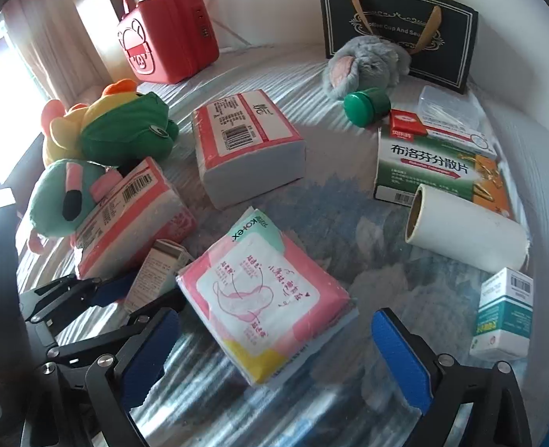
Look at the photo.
Am I right that the spot at (298,164) is closer to the camera than the spot at (181,141), or not? (Y/N)
Y
Am I right that the spot at (434,278) is closer to the camera than the spot at (340,410), or not? (Y/N)
N
How far into the scene is the spot at (185,271), counting from the camera? [m]
Close to 0.136m.
Range to the spot at (99,294)? [m]
Its depth is about 0.133m.
How far away does the spot at (215,256) sit from the point where this was shot? [m]
Estimated at 0.133m.
